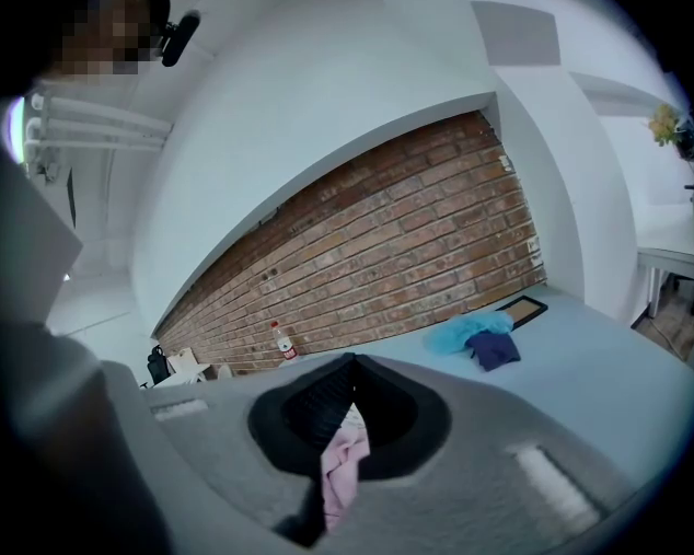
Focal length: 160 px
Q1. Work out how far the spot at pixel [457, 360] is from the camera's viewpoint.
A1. 359 mm

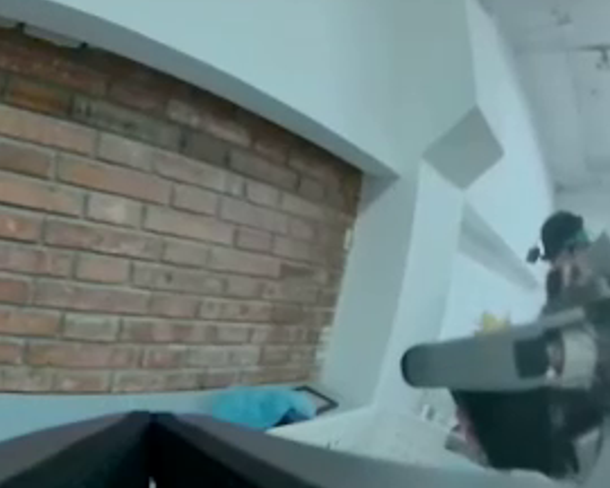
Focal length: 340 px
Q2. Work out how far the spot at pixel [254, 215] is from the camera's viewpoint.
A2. 835 mm

